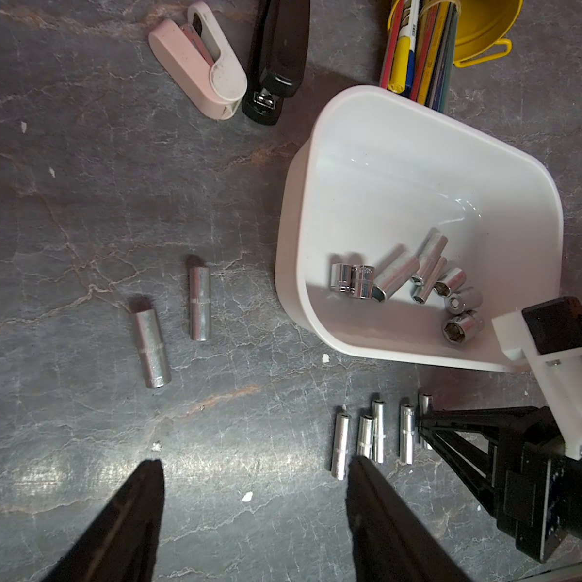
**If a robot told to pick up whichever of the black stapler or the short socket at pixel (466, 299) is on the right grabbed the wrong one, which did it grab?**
the black stapler

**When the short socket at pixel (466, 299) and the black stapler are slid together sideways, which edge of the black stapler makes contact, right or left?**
right

